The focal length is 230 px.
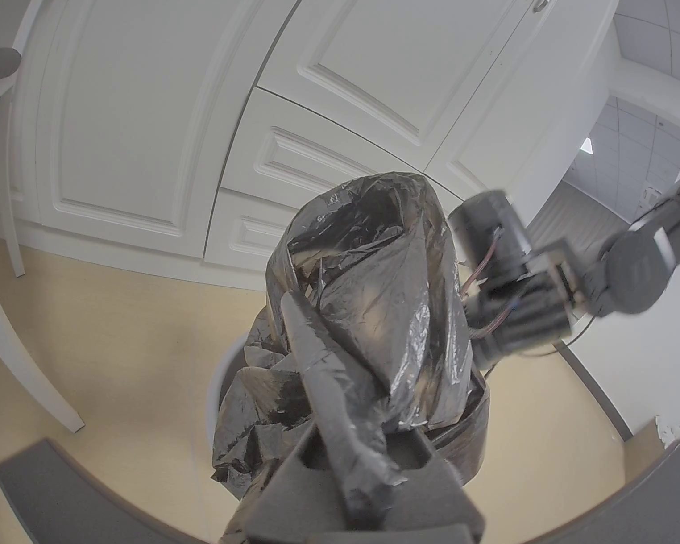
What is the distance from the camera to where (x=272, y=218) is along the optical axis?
0.462 m

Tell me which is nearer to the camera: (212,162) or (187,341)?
(212,162)

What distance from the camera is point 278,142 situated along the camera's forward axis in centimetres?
35.9

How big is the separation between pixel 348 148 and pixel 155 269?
1.636 ft

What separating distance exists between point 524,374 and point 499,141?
108.0cm

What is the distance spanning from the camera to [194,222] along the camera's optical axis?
413 millimetres

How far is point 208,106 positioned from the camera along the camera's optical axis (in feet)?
0.949

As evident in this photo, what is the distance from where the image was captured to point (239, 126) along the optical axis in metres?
0.320

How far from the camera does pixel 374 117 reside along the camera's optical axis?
0.379 m

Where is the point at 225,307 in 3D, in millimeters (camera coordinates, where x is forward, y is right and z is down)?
(516, -270, 84)

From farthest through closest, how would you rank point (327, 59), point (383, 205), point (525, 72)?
point (525, 72), point (327, 59), point (383, 205)

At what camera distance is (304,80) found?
0.306m

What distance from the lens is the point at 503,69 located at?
13.55 inches

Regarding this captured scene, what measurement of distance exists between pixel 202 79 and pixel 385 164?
0.366 metres

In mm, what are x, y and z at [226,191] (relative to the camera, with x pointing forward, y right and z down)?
(394, -212, -146)

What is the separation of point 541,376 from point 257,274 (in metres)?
1.483

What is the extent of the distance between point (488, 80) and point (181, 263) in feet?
2.689

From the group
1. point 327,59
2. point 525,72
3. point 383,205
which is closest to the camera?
point 383,205

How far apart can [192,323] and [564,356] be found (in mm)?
2389

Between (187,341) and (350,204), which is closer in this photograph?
(350,204)

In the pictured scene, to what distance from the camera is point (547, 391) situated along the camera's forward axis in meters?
0.847

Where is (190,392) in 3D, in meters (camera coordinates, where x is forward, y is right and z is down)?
(0.340, -0.263, 0.210)

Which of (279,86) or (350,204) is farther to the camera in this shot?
(279,86)
